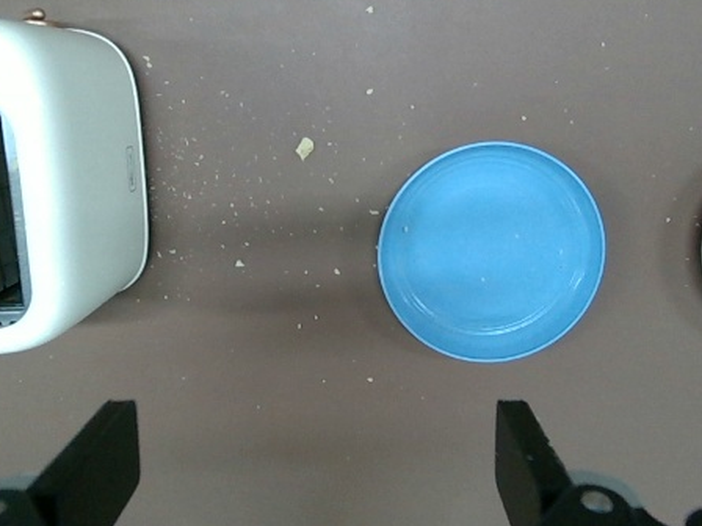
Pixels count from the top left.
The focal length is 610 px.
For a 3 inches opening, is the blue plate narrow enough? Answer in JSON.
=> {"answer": false}
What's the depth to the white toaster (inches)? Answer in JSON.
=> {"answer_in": 14.8}
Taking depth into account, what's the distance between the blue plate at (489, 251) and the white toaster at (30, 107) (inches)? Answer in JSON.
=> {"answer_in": 15.0}
